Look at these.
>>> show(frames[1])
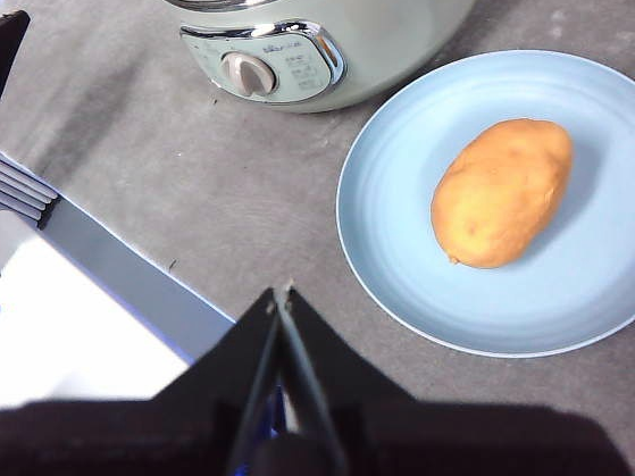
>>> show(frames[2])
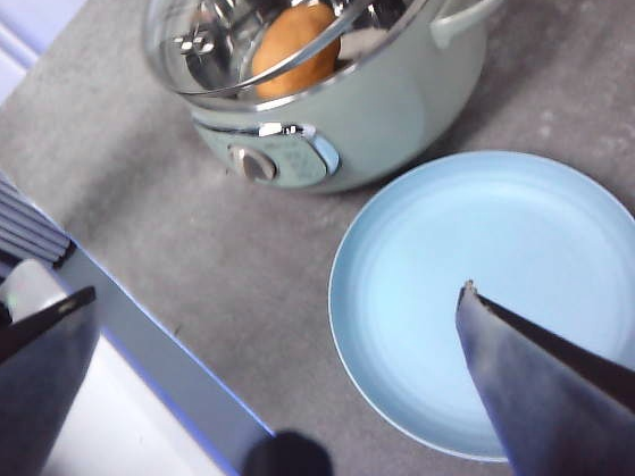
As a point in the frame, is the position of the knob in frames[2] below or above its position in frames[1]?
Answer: below
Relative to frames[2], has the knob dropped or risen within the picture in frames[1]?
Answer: risen
